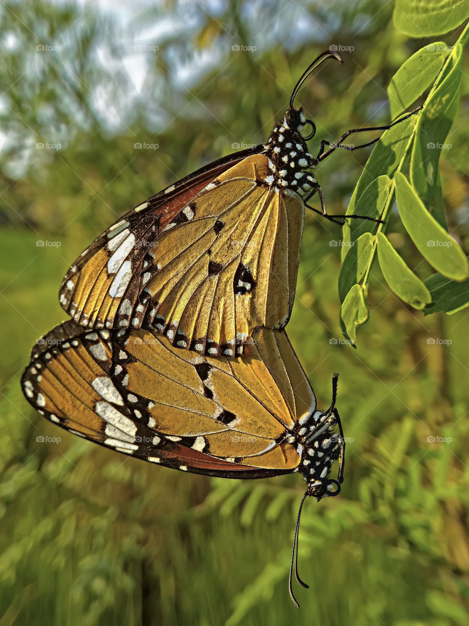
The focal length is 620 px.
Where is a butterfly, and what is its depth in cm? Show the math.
Pixel: (209, 246)
Opposite edges: (87, 326), (415, 111)
Span in the image = √((415 - 87)² + (326 - 111)²) = 392 px
Real span ≈ 4.6 cm
Distance = focal length · real span / span in the image = 620 · 4.6 / 392 = 7.3 cm
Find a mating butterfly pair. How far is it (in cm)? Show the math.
Pixel: (199, 326)
Opposite edges: (158, 462), (319, 56)
Span in the image = √((319 - 158)² + (462 - 56)²) = 437 px
Real span ≈ 5.3 cm
Distance = focal length · real span / span in the image = 620 · 5.3 / 437 = 7.5 cm
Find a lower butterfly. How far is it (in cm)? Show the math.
Pixel: (189, 406)
Opposite edges: (29, 363), (342, 446)
Span in the image = √((342 - 29)² + (446 - 363)²) = 324 px
Real span ≈ 4.1 cm
Distance = focal length · real span / span in the image = 620 · 4.1 / 324 = 7.8 cm
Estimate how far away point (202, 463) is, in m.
0.077
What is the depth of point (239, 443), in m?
0.076
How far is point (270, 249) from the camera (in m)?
0.069
